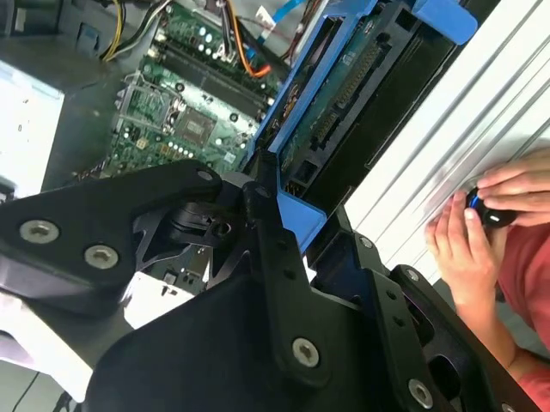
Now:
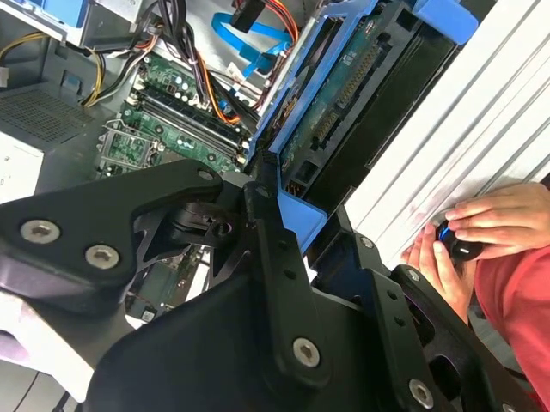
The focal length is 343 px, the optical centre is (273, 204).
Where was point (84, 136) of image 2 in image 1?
[103, 87]
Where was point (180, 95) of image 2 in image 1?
[204, 48]
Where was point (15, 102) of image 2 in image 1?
[32, 46]
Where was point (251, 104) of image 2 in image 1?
[280, 53]
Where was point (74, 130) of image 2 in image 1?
[94, 79]
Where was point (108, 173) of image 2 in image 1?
[126, 134]
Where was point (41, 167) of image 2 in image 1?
[60, 115]
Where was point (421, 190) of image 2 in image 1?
[451, 156]
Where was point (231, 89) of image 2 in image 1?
[259, 37]
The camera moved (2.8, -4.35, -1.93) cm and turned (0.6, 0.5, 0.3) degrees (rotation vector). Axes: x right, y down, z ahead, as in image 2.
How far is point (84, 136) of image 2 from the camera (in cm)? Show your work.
Same point in image 1: (103, 87)
Lens distortion: small
With the camera's turn undone = (103, 87) rotated by (-0.6, -0.5, -0.3) degrees = (99, 91)
Parallax in y = 91 - 136 = -45 px
Pixels from centre = 91 - 204 = -113 px
Depth = (focal length · move down - pixels from centre · move ahead) / parallax = (343 · (-4.35) - (-113) · (-1.93)) / (-45) = (-1492.05 - 218.09) / (-45) = -1710.14 / (-45) = 38.0 cm
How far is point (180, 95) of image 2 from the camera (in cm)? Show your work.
Same point in image 1: (204, 48)
Lens distortion: small
With the camera's turn undone = (204, 48) rotated by (-0.6, -0.5, -0.3) degrees = (200, 52)
Parallax in y = 52 - 95 = -43 px
Pixels from centre = 52 - 204 = -152 px
Depth = (focal length · move down - pixels from centre · move ahead) / parallax = (343 · (-4.35) - (-152) · (-1.93)) / (-43) = (-1492.05 - 293.36) / (-43) = -1785.41 / (-43) = 41.5 cm
